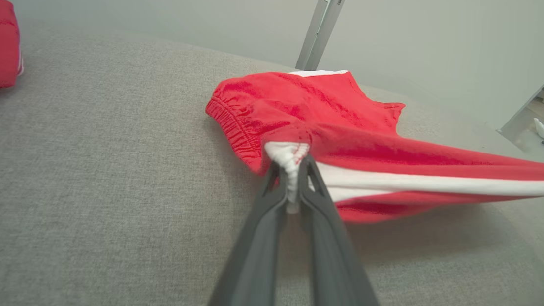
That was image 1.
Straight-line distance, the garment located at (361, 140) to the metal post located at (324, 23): 691 mm.
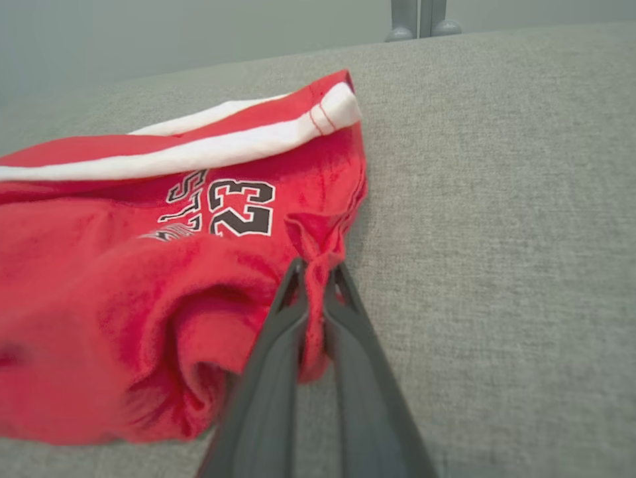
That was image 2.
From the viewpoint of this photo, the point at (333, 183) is 137 mm away.
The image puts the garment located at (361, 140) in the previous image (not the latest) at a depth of 131 mm.
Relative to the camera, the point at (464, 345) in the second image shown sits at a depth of 104 mm.
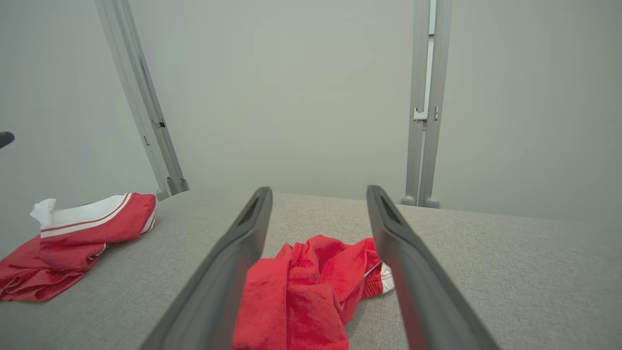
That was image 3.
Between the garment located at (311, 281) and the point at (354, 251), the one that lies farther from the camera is the point at (354, 251).
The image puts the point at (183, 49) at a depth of 846 mm.
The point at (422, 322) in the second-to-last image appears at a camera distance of 111 mm.
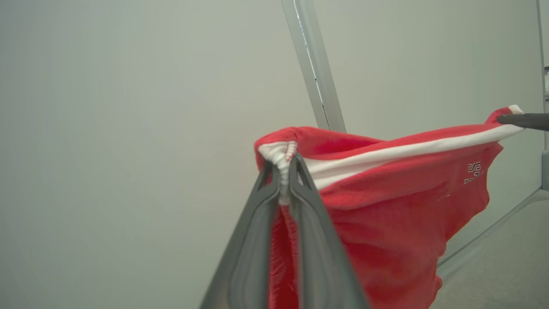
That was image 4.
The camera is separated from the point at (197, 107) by 424 mm.
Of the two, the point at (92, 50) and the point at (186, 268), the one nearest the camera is the point at (92, 50).
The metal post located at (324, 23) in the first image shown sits 698 mm from the camera.
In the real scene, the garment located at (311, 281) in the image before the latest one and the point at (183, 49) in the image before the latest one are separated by 962 mm, point to point.
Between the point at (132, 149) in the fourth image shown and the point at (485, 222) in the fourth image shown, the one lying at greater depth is the point at (485, 222) in the fourth image shown.
